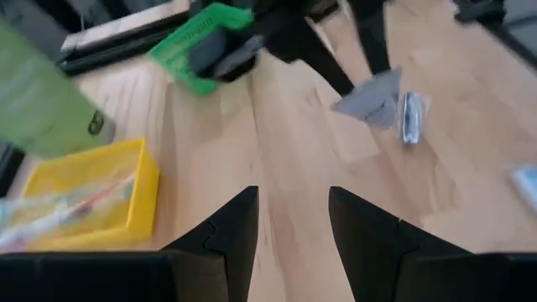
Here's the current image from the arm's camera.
claw tip to the yellow tray near [123, 153] distance (millimetres)	296
